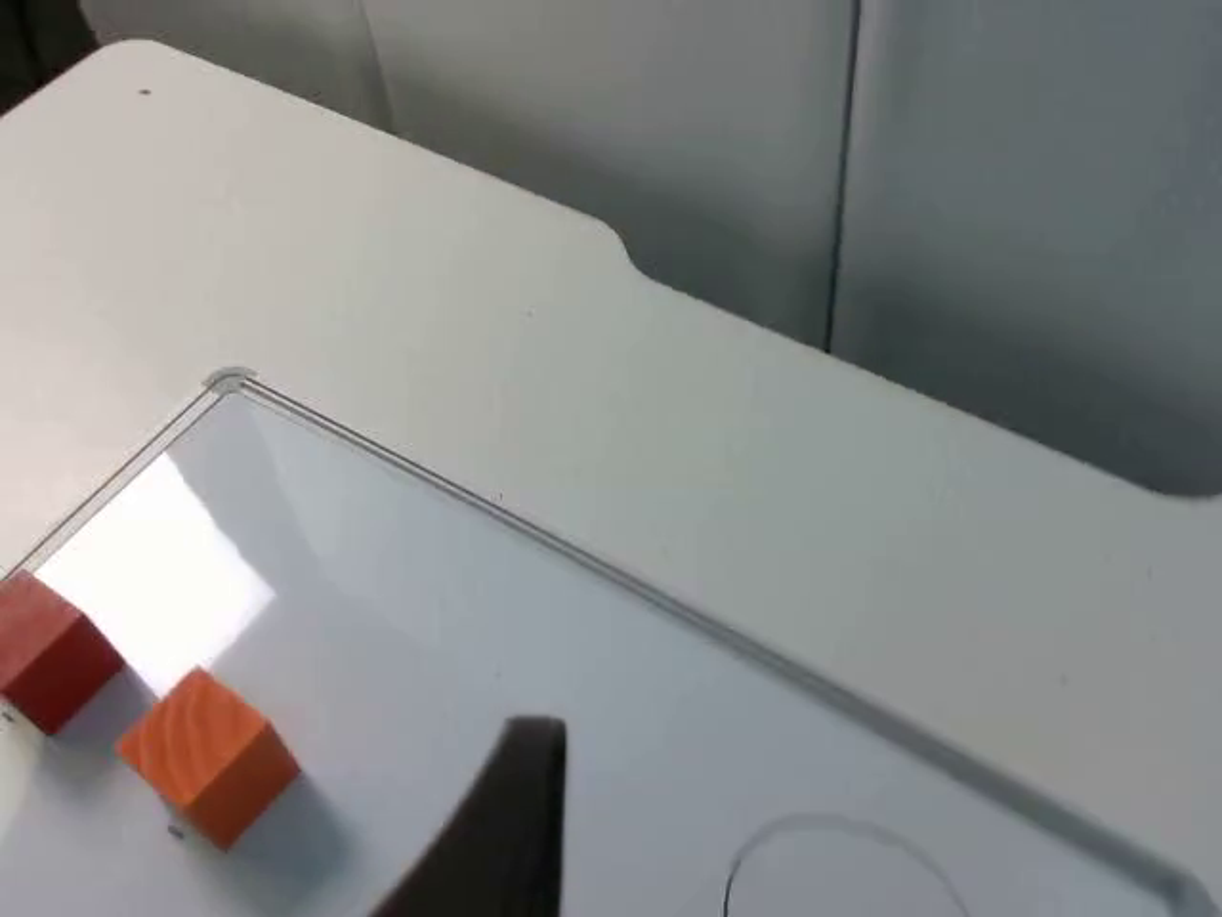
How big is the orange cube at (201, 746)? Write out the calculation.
Actual size ≈ 6.8 cm
Edges: (158, 705), (265, 806)
Size in the image = √((265 - 158)² + (806 - 705)²) = 147 px
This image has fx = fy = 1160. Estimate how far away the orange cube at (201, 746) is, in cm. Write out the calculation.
Distance from the camera = focal length × actual size / size in the image = 1160 × 6.8 / 147 = 53.7 cm
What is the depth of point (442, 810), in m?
0.544
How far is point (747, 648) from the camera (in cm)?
58.4
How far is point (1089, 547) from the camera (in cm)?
61.3
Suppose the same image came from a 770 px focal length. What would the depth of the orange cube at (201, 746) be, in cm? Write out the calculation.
Distance from the camera = focal length × actual size / size in the image = 770 × 6.8 / 147 = 35.6 cm
